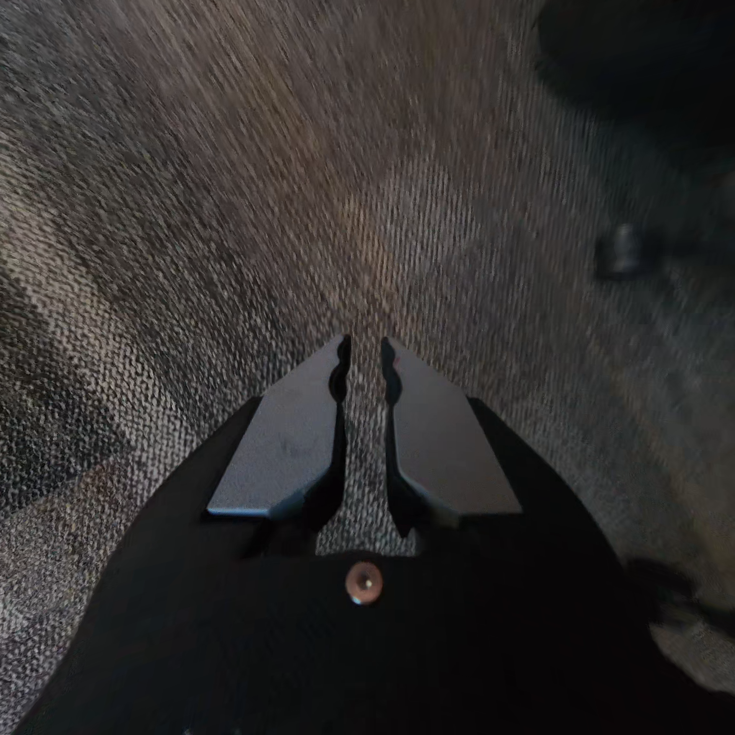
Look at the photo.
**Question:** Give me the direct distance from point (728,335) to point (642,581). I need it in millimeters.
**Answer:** About 325 millimeters.

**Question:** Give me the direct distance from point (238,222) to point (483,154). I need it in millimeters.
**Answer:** About 290 millimeters.

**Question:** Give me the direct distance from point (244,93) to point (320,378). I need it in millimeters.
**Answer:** About 393 millimeters.

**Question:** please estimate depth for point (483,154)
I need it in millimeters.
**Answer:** About 358 millimeters.

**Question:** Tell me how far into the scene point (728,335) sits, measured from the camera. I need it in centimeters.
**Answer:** About 39 centimeters.

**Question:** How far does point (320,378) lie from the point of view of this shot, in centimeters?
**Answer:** About 10 centimeters.

